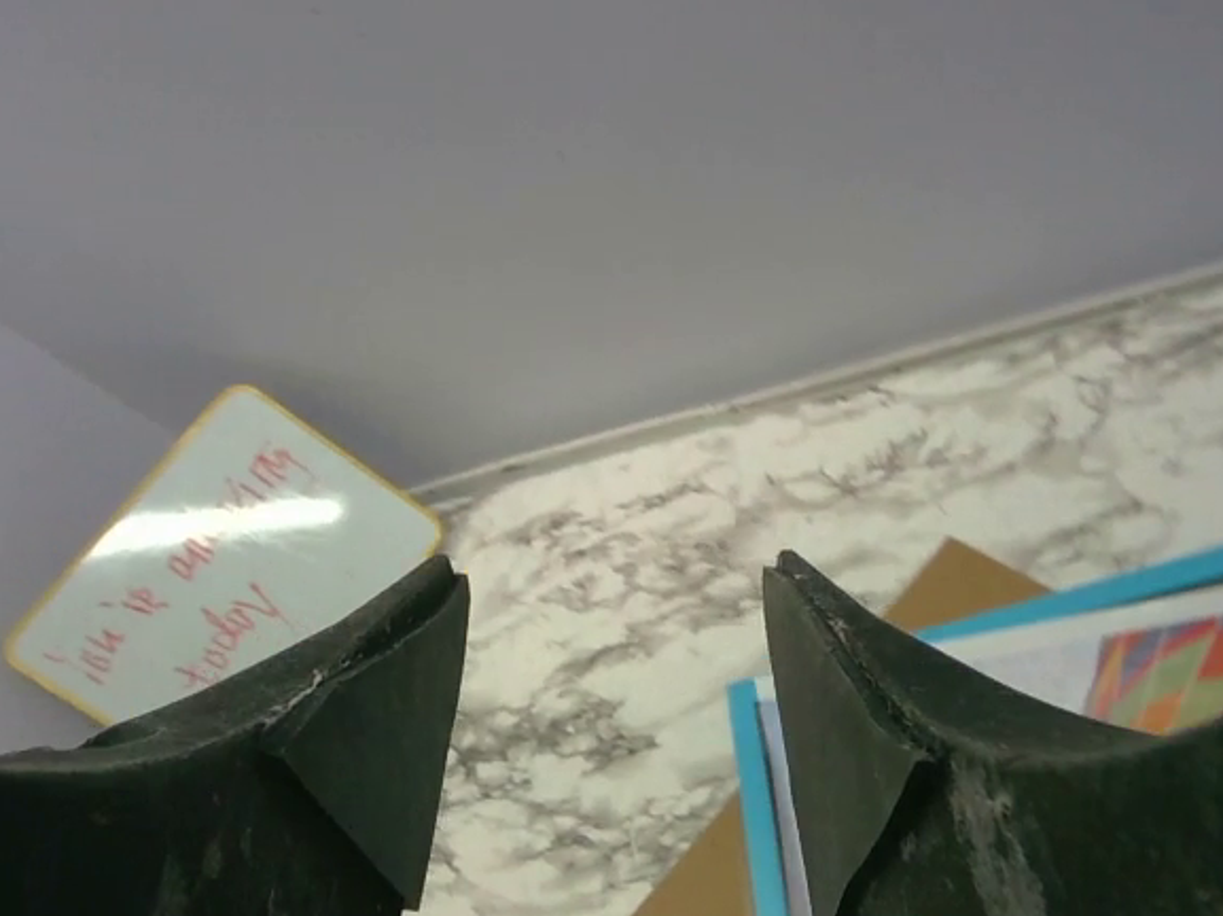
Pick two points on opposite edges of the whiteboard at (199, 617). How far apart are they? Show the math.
Physical size ≈ 34.7 cm
Opposite edges: (108, 722), (344, 451)
Size in the image = √((344 − 108)² + (722 − 451)²) = 359 px
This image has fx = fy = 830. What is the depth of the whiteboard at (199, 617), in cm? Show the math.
Depth = focal length × physical size ÷ size in the image = 830 × 34.7 ÷ 359 = 80.2 cm
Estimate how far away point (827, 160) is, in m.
0.650
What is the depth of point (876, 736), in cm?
7.5
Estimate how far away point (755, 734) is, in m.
0.600
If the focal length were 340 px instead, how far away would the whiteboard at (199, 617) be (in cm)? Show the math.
Depth = focal length × physical size ÷ size in the image = 340 × 34.7 ÷ 359 = 32.9 cm
